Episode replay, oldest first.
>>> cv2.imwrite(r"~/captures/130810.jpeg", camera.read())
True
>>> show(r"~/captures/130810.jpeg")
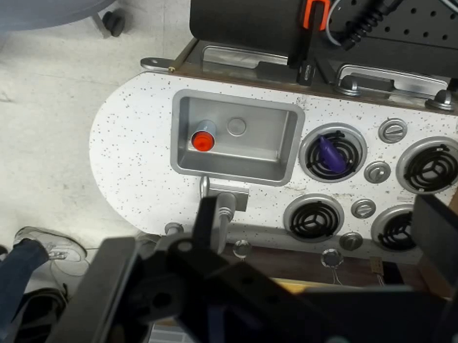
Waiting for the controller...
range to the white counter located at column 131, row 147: 0.733 meters
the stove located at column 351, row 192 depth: 0.775 meters
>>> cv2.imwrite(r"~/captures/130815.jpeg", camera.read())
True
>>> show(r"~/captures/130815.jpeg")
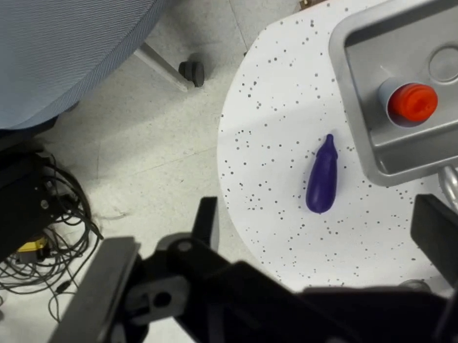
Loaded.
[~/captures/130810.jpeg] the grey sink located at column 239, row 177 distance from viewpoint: 0.754 meters
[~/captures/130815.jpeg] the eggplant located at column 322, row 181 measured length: 0.080 meters
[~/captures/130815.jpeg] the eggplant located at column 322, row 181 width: 0.028 meters
